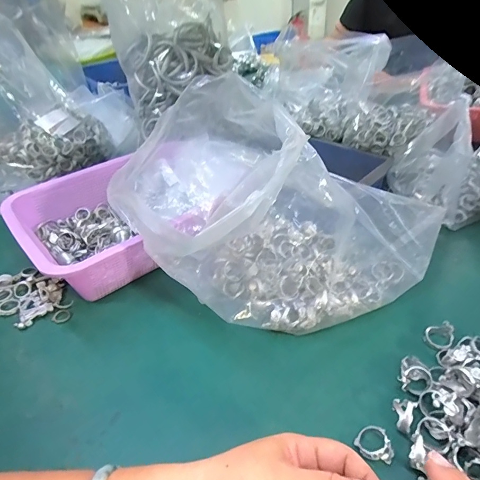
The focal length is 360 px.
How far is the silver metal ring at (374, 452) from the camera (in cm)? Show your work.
Edges: (353, 444), (391, 444)
True size ~ 3.1 cm
Size in the image = 391 - 353 = 38 px
Depth = focal length * true size / size in the image = 360 * 3.1 / 38 = 29.4 cm
